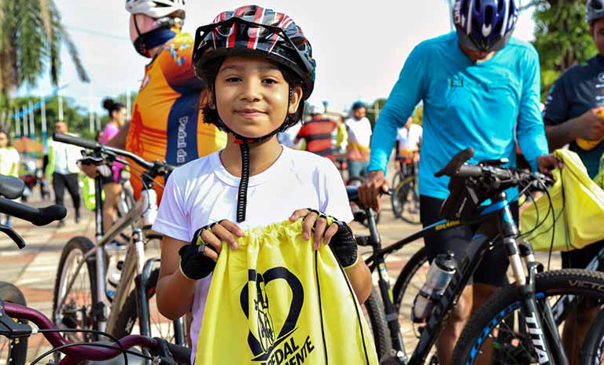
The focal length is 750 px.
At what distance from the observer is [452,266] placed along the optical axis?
126 inches

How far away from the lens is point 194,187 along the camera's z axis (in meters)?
1.91

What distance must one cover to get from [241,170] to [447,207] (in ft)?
4.87

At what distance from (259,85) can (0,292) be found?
1.33m

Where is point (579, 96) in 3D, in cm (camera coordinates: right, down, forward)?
(135, -42, 367)

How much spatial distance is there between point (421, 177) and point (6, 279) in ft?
16.7

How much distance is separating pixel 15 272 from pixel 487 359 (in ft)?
19.6

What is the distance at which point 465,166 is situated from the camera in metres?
2.85

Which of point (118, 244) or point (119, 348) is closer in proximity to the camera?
point (119, 348)

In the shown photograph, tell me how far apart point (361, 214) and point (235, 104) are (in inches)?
78.6

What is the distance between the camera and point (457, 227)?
330 centimetres

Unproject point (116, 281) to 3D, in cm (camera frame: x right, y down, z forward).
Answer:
(-92, 49, 373)

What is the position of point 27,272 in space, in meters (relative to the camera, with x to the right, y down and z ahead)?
(-2.81, 0.93, 7.64)

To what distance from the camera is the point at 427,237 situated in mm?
3389

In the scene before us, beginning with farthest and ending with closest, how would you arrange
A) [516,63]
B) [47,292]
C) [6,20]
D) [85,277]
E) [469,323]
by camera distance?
[6,20], [47,292], [85,277], [516,63], [469,323]

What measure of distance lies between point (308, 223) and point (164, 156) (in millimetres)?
2099

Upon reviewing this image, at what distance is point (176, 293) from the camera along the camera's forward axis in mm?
1793

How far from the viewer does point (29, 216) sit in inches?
83.4

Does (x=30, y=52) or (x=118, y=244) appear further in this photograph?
(x=30, y=52)

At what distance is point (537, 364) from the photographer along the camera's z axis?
9.33ft

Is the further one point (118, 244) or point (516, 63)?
point (118, 244)

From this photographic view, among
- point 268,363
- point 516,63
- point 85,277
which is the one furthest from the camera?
point 85,277

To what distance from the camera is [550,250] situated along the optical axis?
10.3 feet
